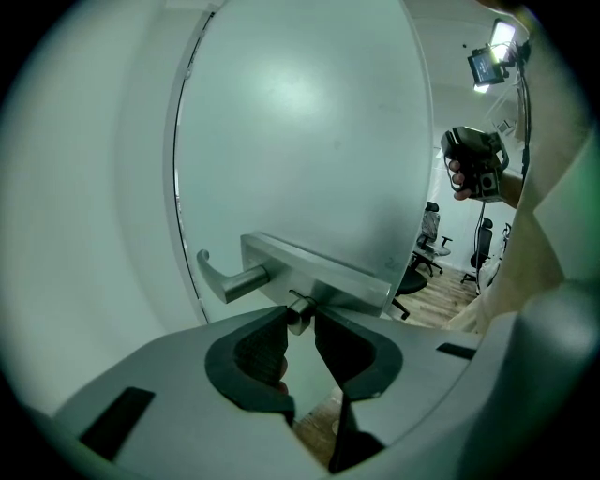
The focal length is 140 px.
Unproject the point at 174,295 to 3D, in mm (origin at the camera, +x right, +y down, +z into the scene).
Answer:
(-693, 317, 598)

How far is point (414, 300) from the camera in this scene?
1.369 metres

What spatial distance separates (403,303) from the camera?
1330 millimetres

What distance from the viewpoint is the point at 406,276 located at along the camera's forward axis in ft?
3.697

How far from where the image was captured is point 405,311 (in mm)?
1142

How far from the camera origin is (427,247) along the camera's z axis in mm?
1913

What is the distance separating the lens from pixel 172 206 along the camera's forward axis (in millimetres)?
536

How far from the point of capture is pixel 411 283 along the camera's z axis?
1.030 m

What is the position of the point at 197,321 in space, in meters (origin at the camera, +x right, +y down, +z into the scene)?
(-0.681, 0.547, 0.735)

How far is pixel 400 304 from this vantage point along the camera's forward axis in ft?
3.932

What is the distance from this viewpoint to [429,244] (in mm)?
1941
